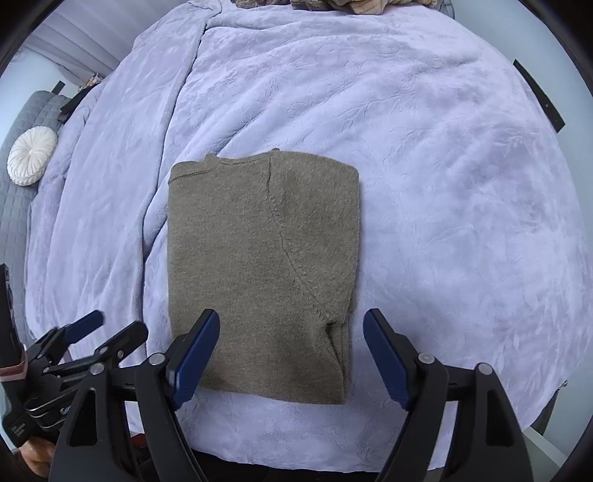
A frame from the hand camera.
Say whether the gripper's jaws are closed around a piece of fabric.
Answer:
No, they are open
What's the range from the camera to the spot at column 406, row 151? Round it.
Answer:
Around 23 centimetres.
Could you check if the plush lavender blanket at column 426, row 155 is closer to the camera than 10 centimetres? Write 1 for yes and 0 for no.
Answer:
0
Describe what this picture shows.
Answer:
A folded olive-brown knit garment lies on a pale lavender blanket, with black gripper jaws with dark blue pads open in front of it and a second gripper at the left.
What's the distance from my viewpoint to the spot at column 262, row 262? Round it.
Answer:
The camera is 22 centimetres from the spot at column 262, row 262.
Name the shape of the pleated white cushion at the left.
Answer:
Round
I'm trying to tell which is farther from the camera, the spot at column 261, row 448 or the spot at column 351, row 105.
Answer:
The spot at column 351, row 105 is farther.
